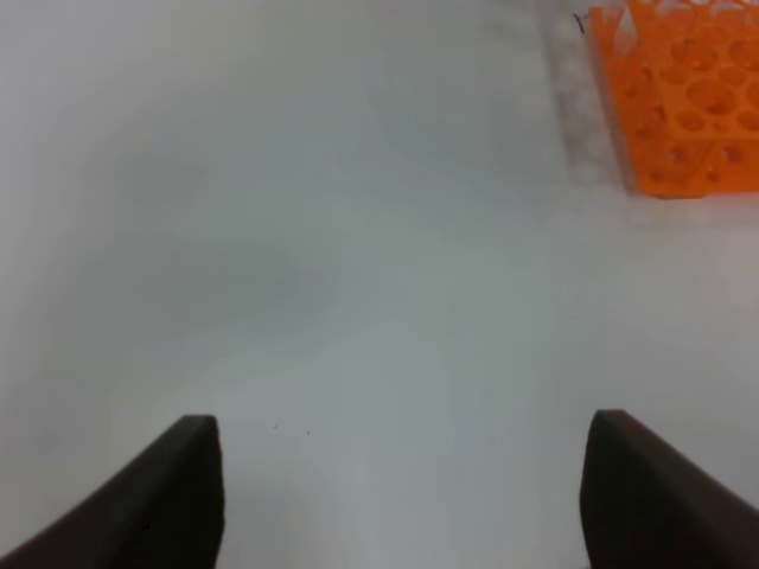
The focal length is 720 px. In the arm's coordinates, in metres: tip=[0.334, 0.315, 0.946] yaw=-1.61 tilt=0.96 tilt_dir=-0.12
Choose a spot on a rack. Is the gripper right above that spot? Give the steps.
Rack: pixel (689, 107)
Spot straight below the gripper: below the picture
Gap right in the picture: about 0.185 m
Gap up in the picture: about 0.256 m
Picture right, in the arm's axes = (cos(yaw), sin(yaw)) = (cos(-1.61), sin(-1.61)) = (-0.039, -0.999)
Picture up, in the arm's axes = (-sin(yaw), cos(yaw)) = (0.999, -0.039)
Move = gap right * picture right + gap up * picture up = 0.185 * (-0.039, -0.999) + 0.256 * (0.999, -0.039) = (0.249, -0.195) m
Target = tip + move = (0.334, 0.315) + (0.249, -0.195) = (0.583, 0.120) m
Distance to move = sqrt(0.249^2 + (-0.195)^2) = 0.316 m
Lined up (within 0.02 m)? 0.316 >= 0.02, so no
